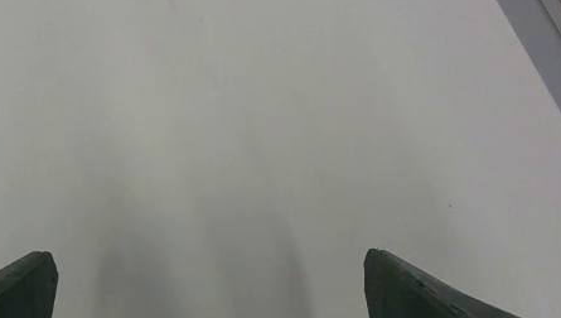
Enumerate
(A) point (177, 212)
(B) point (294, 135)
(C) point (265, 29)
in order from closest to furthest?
(A) point (177, 212)
(B) point (294, 135)
(C) point (265, 29)

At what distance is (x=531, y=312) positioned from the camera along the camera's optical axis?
0.702ft

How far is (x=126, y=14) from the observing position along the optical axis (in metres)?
0.229

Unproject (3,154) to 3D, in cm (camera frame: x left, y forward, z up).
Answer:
(10.2, 18.9, 0.2)

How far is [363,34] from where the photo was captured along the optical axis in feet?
0.836

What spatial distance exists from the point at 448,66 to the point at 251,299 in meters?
0.141

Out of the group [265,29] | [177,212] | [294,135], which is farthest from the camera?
[265,29]

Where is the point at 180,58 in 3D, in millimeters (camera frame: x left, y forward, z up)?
(42, 226, 41)

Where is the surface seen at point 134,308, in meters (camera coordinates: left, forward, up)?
(0.050, 0.178, -0.051)

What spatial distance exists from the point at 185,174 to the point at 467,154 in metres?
0.118

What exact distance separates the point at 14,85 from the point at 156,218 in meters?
0.078

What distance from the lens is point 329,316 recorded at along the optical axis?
0.194m

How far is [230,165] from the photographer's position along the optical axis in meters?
0.210

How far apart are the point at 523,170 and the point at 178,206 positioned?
5.77 inches

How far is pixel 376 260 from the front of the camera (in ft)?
0.477

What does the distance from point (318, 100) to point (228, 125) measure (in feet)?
0.133

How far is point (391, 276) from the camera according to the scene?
0.130 meters

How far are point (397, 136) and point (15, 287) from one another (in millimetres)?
167

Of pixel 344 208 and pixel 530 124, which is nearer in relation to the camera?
pixel 344 208

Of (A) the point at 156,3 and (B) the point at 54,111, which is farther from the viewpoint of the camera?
(A) the point at 156,3

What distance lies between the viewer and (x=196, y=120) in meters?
0.215

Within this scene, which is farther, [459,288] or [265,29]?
[265,29]

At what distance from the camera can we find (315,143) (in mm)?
223
